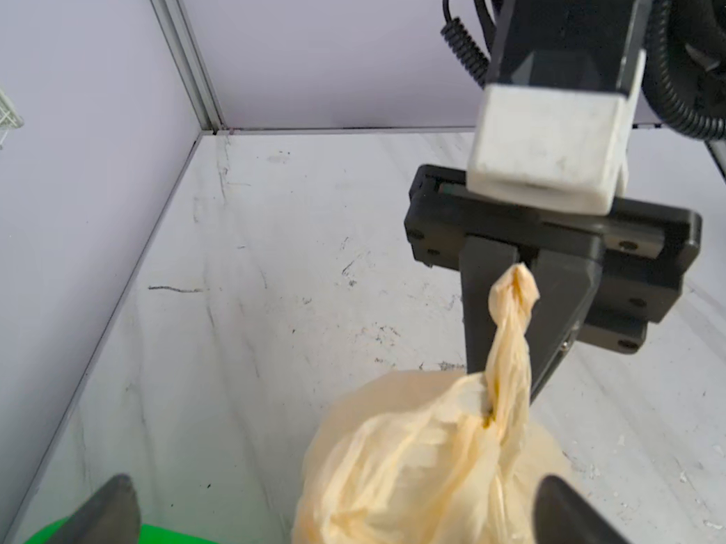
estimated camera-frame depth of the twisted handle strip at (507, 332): 15.2 cm
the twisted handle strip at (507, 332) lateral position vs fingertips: 5.6 cm right
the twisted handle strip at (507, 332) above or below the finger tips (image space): above
